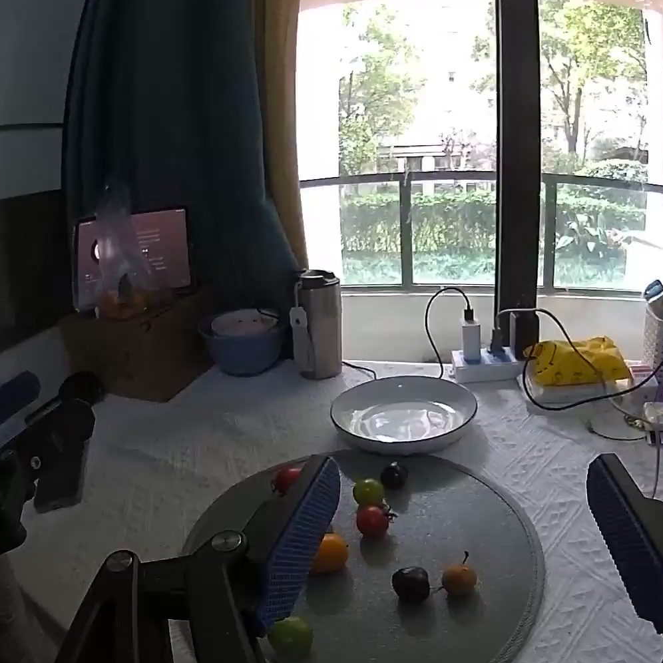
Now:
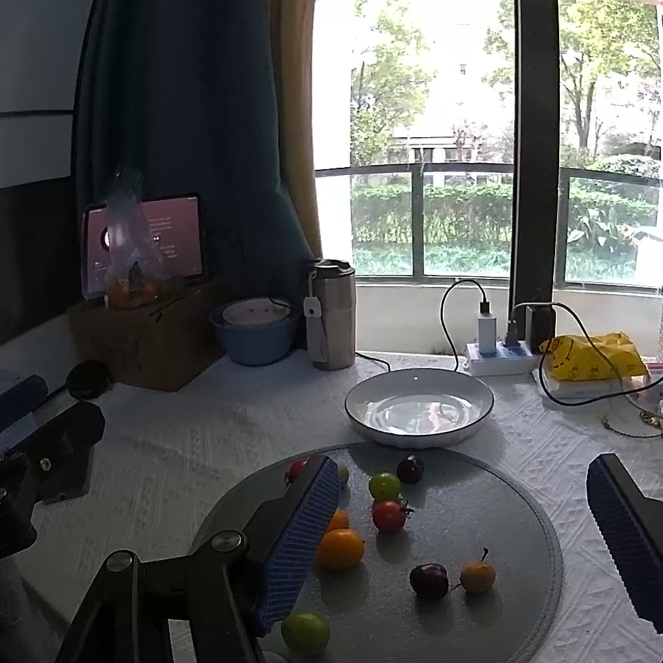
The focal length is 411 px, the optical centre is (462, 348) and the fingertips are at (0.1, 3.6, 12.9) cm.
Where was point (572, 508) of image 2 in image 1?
[555, 511]
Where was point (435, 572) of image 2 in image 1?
[417, 575]
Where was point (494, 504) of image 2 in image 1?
[476, 509]
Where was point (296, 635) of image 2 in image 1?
[282, 638]
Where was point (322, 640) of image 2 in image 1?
[306, 643]
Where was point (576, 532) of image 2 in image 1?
[558, 534]
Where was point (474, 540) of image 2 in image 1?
[456, 543]
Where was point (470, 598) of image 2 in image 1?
[452, 600]
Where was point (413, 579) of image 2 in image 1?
[396, 582]
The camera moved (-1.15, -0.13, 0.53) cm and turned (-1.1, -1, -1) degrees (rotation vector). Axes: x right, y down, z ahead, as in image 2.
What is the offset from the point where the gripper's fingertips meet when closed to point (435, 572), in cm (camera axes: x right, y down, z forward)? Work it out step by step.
In image 1: (417, 575)
Lens distortion: too large to triangulate
Estimated depth ≈ 25.6 cm
Right of the camera ≈ -1.9 cm
Down from the camera ≈ 15.6 cm
Offset = (right, down, depth) − fingertips = (-1.9, 15.6, 25.6) − (0.1, 3.6, 12.9) = (-2.0, 12.0, 12.7) cm
Is that point where the fingertips would close? no
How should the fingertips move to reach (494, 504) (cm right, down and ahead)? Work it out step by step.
In image 1: (476, 509)
Lens distortion: small
Corrected for the turn = (476, 509) rotated by (1.1, 1, 1) degrees = (480, 500)
Shift in x = 480 − 494 = -14 px
Pixels from centre = 480 − 462 = 18 px
Depth = (focal length × move right − pixels from centre × move ahead) / shift = (411 × (-1.15) − 18 × 0.53) / (-14) = (-472.65 − 9.54) / (-14) = -482.19 / (-14) = 34.4 cm
Right of the camera ≈ 2.8 cm
Down from the camera ≈ 13.8 cm
Offset = (right, down, depth) − fingertips = (2.8, 13.8, 34.4) − (0.1, 3.6, 12.9) = (2.7, 10.2, 21.5) cm
Is that point where the fingertips would close? no
